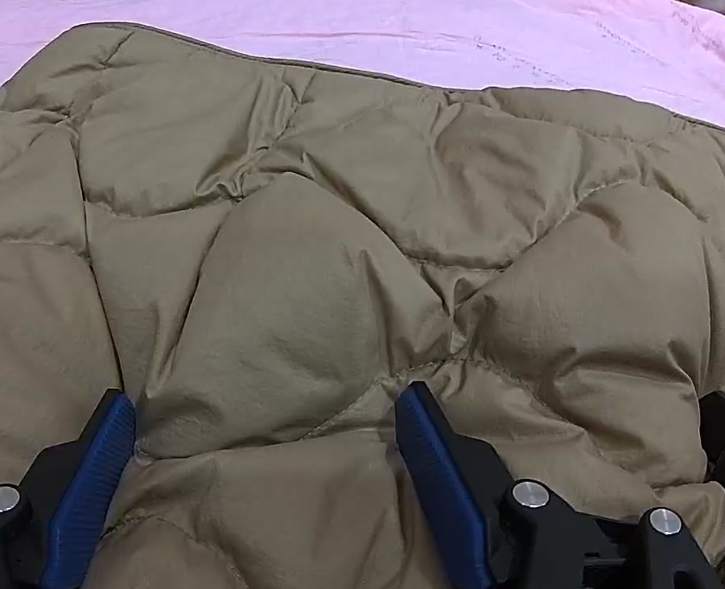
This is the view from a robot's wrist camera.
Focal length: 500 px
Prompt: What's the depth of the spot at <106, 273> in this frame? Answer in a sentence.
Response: The spot at <106, 273> is at a depth of 0.116 meters.

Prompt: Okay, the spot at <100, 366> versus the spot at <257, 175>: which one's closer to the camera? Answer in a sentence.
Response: Between the spot at <257, 175> and the spot at <100, 366>, the nearer to the camera turns out to be the spot at <100, 366>.

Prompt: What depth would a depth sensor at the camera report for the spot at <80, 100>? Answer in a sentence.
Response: The depth of the spot at <80, 100> is 0.155 meters.

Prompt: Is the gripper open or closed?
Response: It is open.

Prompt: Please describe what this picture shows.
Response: The jaws of a gripper are positioned over a padded, quilted textile item that lies on a pale fabric surface.

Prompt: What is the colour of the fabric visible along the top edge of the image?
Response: Pale pink

